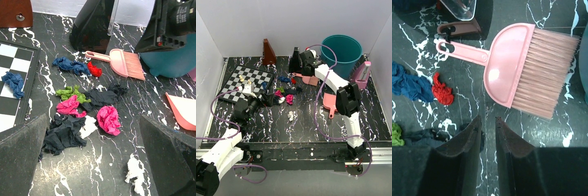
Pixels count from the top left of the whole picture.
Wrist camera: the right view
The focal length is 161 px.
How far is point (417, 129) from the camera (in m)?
0.269
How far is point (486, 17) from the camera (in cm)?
23.0
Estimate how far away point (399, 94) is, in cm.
24.3
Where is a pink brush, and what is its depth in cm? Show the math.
Location: (522, 69)
Edges: (438, 41), (564, 78)
Span in pixels = sqrt((564 - 438)**2 + (78 - 41)**2) = 131 px
Real span ~ 19.1 cm
Depth = focal length * real span / span in pixels = 161 * 19.1 / 131 = 23.5 cm
